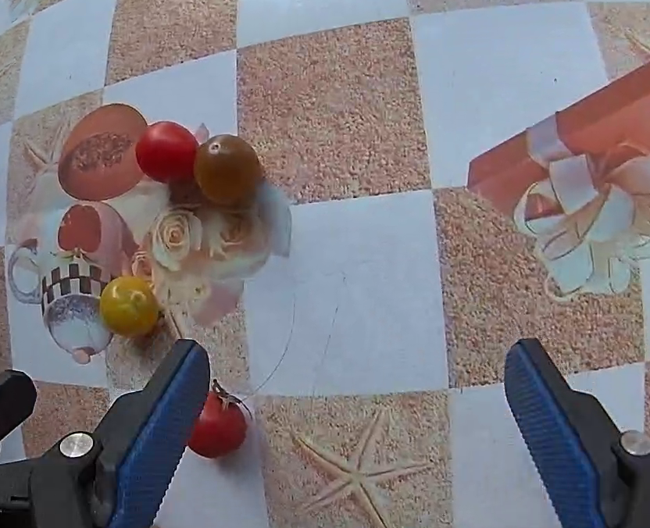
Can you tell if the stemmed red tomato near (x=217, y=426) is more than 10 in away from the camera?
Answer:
No
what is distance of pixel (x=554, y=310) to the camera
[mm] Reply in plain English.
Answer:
The camera sees pixel (x=554, y=310) at a depth of 139 mm.
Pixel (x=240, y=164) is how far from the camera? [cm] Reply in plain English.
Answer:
Looking through the camera, pixel (x=240, y=164) is about 15.0 cm away.
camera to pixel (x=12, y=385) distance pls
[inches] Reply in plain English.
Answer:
From the viewpoint of this photo, pixel (x=12, y=385) is 5.0 in away.
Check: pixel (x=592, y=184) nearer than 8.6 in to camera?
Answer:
Yes
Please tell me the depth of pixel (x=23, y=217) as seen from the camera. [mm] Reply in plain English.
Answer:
Pixel (x=23, y=217) sits 197 mm from the camera.
